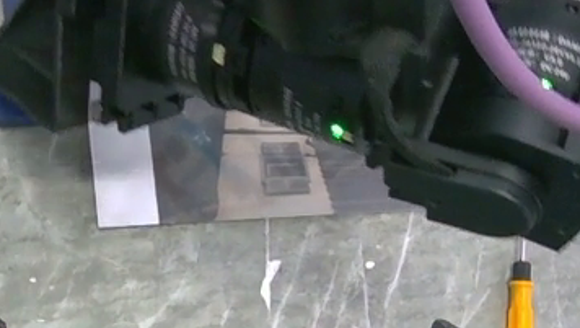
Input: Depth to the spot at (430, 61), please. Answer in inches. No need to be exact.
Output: 9
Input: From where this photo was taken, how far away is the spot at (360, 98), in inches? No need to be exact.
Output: 10
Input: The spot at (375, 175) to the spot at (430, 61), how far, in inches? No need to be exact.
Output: 11
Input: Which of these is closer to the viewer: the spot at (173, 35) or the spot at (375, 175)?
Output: spot at (173, 35)
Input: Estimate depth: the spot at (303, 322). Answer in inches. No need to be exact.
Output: 18
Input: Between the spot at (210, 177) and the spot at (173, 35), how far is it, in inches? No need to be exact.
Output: 6
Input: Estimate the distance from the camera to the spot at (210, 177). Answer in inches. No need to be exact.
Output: 17
